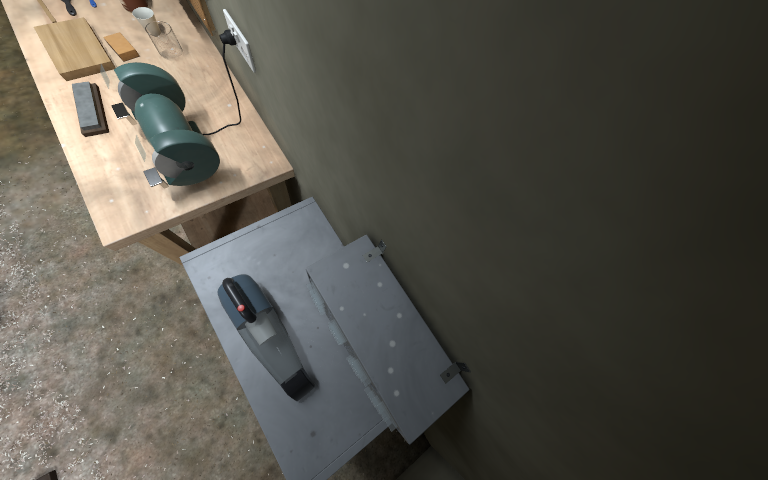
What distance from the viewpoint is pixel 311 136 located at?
2.180ft

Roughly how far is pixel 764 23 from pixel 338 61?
39.6cm

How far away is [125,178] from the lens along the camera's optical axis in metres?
0.904

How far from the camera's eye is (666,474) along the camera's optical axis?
10.01 inches

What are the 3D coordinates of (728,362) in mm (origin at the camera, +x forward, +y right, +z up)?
(172, 217, -77)

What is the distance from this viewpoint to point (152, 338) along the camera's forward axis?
1495 millimetres

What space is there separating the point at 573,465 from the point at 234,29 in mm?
1183

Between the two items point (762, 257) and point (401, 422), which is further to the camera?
point (401, 422)

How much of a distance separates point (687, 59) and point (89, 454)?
7.277 feet

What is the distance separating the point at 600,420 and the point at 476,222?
251 millimetres

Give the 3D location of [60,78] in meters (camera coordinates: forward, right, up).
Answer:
(0.988, -1.175, 0.587)

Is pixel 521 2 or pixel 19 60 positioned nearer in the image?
pixel 521 2

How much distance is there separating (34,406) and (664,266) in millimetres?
2323

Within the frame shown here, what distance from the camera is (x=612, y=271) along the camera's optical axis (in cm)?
20.6

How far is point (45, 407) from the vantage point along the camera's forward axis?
51.89 inches

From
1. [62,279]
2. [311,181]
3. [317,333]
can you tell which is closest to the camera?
[317,333]

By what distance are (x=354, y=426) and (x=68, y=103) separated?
145.1cm

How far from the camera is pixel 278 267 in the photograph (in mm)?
872

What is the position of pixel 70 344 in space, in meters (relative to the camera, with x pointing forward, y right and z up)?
(1.421, -1.637, -0.546)

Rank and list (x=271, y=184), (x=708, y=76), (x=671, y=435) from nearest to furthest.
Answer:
(x=708, y=76) < (x=671, y=435) < (x=271, y=184)

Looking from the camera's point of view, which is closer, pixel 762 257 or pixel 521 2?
pixel 762 257

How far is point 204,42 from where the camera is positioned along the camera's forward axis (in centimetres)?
116.9

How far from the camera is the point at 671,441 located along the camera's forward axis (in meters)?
0.233
